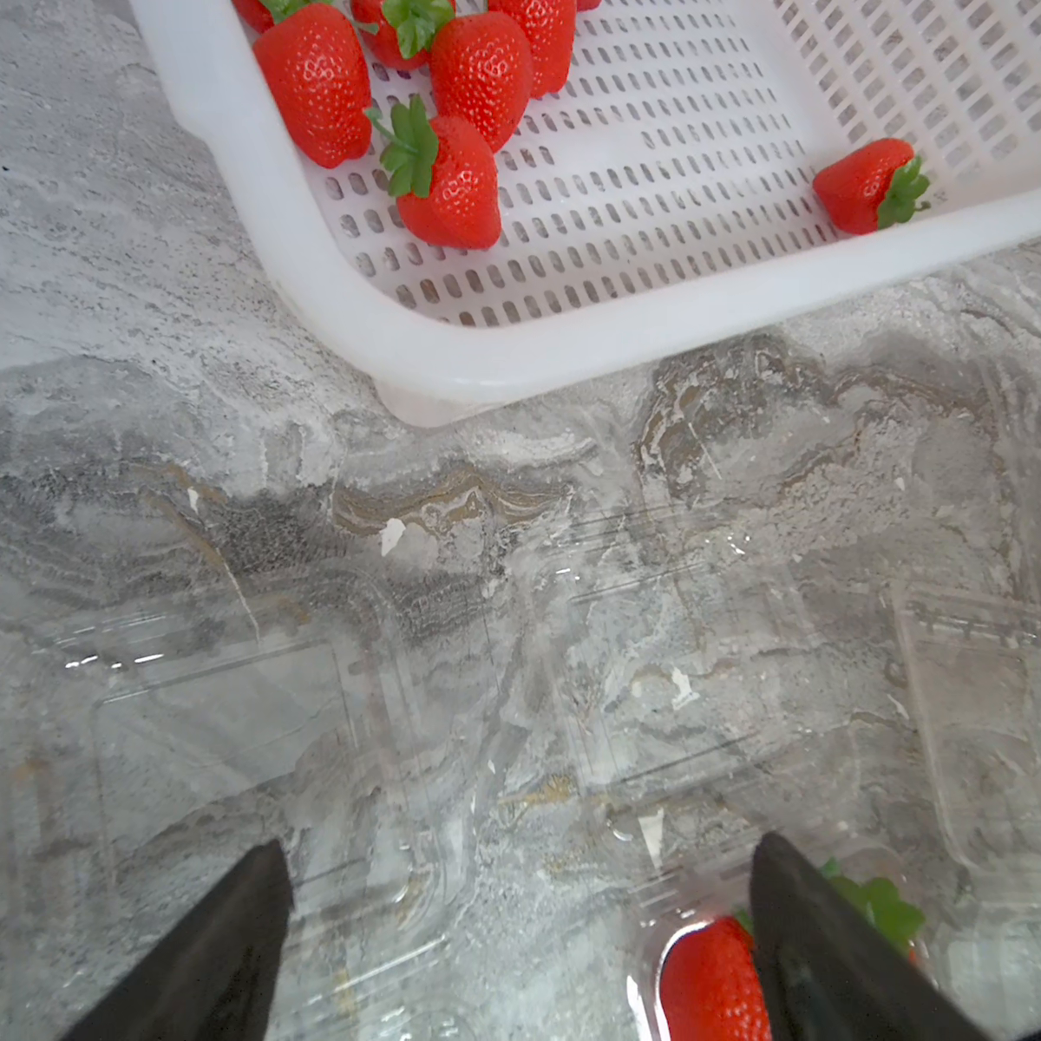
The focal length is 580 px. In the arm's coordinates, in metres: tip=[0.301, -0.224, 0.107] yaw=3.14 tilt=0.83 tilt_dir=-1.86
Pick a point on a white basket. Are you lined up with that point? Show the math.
White basket: at (668, 244)
Spot straight below the gripper: (430, 803)
Offset right in the image ≈ 0.095 m
Offset up in the image ≈ 0.212 m
Image right, in the arm's axes = (cos(yaw), sin(yaw)) = (cos(3.14), sin(3.14)) = (-1.000, 0.002)
Image up, in the arm's axes = (-sin(yaw), cos(yaw)) = (-0.002, -1.000)
Move = offset right × image right + offset up × image up = 0.095 × (-1.000, 0.002) + 0.212 × (-0.002, -1.000) = (-0.095, -0.212) m
New position = tip + move = (0.301, -0.224) + (-0.095, -0.212) = (0.206, -0.436) m
Length of the move = √((-0.095)² + (-0.212)²) = 0.232 m
Lined up (within 0.02 m)? 0.232 ≥ 0.02, so no
